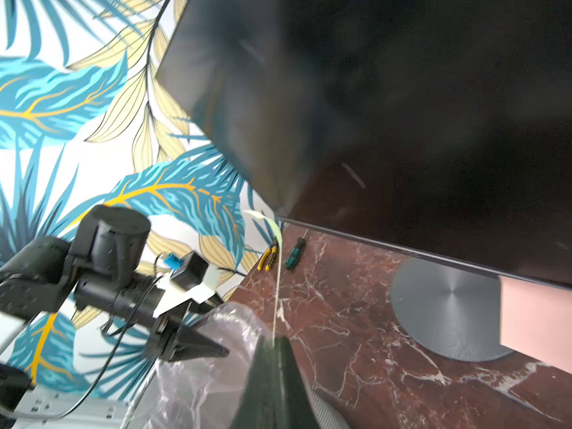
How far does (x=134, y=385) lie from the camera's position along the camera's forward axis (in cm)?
71.8

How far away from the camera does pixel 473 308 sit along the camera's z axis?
1.305 feet

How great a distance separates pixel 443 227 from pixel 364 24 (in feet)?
0.64

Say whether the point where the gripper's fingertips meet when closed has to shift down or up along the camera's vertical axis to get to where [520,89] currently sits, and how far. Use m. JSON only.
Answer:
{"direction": "up", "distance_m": 0.111}

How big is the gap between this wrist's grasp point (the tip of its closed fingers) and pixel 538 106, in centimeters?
17.8

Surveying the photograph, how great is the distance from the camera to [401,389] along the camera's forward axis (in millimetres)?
393

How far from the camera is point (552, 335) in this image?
23.8 cm

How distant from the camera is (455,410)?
0.35 meters

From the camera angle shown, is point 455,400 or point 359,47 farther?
point 455,400

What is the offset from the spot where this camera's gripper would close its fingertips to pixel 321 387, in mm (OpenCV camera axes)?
(70, 253, 363)

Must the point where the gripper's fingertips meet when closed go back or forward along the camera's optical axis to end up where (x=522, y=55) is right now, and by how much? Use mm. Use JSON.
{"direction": "forward", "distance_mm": 28}

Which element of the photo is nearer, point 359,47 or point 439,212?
point 359,47

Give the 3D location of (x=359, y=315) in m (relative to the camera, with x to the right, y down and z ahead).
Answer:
(0.149, 0.194, 0.509)

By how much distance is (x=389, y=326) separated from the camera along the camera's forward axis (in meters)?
0.46

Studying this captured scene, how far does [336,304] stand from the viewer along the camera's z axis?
1.817ft

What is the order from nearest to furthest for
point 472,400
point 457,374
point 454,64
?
1. point 454,64
2. point 472,400
3. point 457,374

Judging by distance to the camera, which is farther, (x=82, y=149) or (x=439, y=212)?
(x=82, y=149)

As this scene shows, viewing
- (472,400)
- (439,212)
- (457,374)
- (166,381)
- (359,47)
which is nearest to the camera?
(359,47)

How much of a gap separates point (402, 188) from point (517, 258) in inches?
4.39

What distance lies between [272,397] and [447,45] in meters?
0.18

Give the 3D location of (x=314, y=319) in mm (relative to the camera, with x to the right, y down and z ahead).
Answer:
(64, 224, 559)

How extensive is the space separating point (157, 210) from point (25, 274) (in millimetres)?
449

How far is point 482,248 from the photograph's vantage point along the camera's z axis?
0.807 ft

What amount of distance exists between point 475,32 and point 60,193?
0.77 metres

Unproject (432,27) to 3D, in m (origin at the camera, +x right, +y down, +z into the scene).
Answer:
(0.079, -0.095, 0.134)

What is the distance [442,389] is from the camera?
368mm

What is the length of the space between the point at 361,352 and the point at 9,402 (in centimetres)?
56.1
